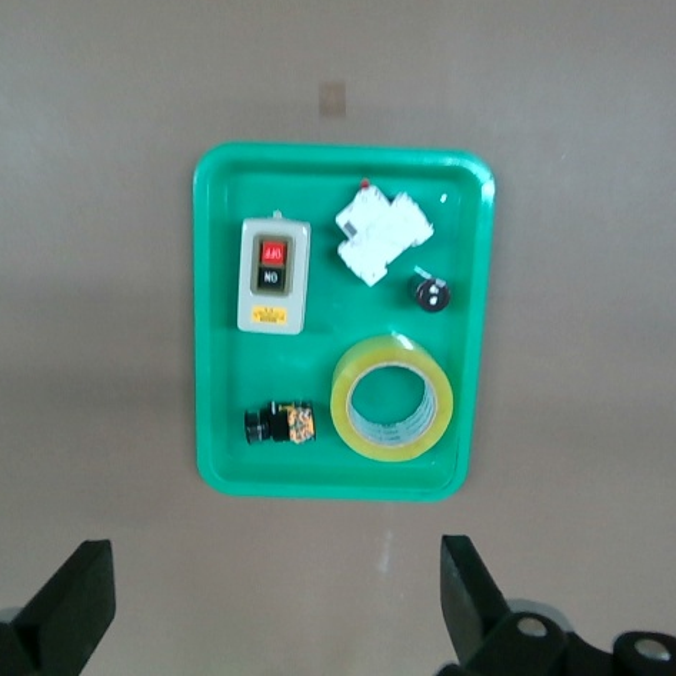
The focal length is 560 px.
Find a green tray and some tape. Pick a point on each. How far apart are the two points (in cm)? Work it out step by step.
Green tray: pixel (245, 179), depth ≈ 50.4 cm
Tape: pixel (400, 440), depth ≈ 51.7 cm
Difference across the image ≈ 28.0 cm
Depth difference = 51.7 - 50.4 = 1.3 cm
Distance = √(difference across the image² + depth difference²) = √(28.0² + 1.3²) = 28.0 cm
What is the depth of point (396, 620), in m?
0.61
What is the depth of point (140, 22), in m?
0.47
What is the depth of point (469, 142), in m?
0.49
